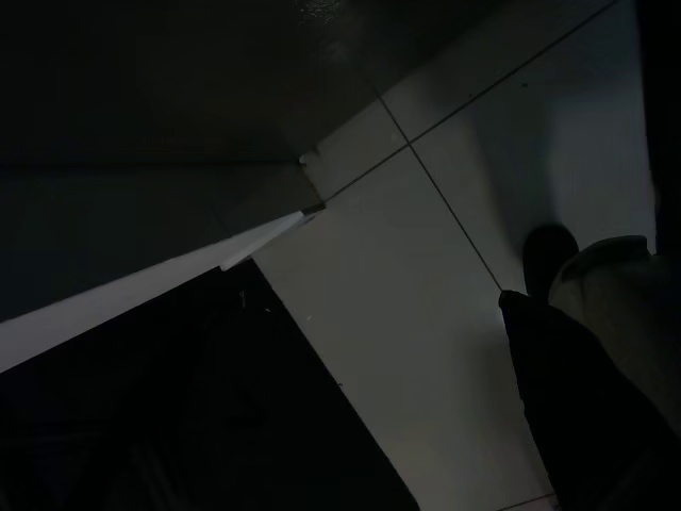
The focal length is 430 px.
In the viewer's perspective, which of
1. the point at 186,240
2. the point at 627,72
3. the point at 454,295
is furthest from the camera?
the point at 454,295

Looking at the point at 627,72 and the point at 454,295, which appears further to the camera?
the point at 454,295

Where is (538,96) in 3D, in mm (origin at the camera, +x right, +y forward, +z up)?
(256, 547, 208)

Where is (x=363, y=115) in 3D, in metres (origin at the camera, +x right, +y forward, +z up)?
(0.032, 0.607, 0.202)

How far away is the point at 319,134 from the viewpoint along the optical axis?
0.581 m

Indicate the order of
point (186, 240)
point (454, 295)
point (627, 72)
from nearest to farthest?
point (186, 240) → point (627, 72) → point (454, 295)

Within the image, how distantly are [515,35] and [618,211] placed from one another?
26.5 cm

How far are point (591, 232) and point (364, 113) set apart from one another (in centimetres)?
35.2

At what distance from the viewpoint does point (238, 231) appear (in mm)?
402

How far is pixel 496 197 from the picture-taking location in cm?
59.6

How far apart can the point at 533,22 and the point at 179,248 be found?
19.81 inches

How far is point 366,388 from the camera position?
0.726 m

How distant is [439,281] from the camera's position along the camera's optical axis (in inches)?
25.46

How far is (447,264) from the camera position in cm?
63.7

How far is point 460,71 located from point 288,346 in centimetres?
50.2

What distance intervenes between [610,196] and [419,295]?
291 mm

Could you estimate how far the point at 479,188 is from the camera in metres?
0.598

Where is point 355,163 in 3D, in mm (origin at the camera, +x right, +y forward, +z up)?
(22, 628, 138)

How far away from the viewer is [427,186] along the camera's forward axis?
61.4 centimetres

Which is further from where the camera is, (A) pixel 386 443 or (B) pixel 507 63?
(A) pixel 386 443

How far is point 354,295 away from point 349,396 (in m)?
0.186

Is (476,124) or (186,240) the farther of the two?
(476,124)

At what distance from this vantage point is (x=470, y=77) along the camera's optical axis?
22.01 inches
